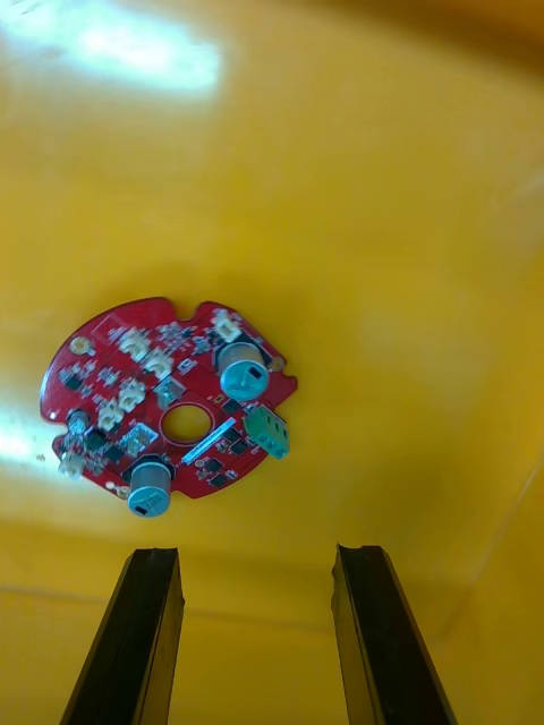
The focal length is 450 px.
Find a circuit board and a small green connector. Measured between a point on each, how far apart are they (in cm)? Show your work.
Circuit board: at (113, 389), depth: about 15.9 cm
Small green connector: at (263, 426), depth: about 16.5 cm
Difference across the image: about 5.5 cm
Depth difference = 16.5 - 15.9 = 0.6 cm
Total distance = sqrt(difference across the image^2 + depth difference^2) = sqrt(5.5^2 + 0.6^2) = 5.5 cm
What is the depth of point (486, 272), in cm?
16.5
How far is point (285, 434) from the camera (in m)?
0.174
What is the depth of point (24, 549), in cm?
19.7
